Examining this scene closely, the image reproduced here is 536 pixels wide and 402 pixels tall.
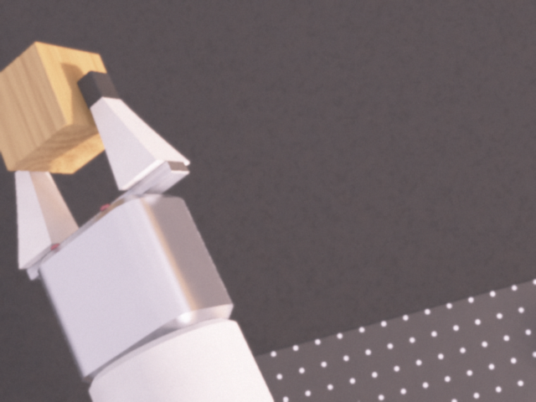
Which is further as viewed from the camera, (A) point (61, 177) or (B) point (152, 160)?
(A) point (61, 177)

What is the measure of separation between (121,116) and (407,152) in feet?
3.514

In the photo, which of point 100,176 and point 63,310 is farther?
point 100,176

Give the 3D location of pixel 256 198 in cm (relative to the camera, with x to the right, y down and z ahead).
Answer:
(-1.8, -0.3, 141.7)

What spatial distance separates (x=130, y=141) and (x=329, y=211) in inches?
40.79

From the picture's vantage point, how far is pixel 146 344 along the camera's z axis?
14.26 inches

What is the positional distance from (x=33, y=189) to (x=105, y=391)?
109 millimetres

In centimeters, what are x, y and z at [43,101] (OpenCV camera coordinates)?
(-9.9, -4.4, 40.1)

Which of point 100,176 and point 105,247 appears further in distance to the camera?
point 100,176

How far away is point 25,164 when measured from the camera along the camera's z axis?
41.5 cm

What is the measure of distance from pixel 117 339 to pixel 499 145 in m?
1.148

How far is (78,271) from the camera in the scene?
1.275 feet

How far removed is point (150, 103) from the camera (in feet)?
4.733

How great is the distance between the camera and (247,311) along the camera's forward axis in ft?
4.553

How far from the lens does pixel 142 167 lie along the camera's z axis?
0.384m

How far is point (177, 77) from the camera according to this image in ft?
4.757

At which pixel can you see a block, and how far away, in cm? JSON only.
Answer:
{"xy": [48, 110], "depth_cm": 40.0}

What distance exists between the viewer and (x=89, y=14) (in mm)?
1467
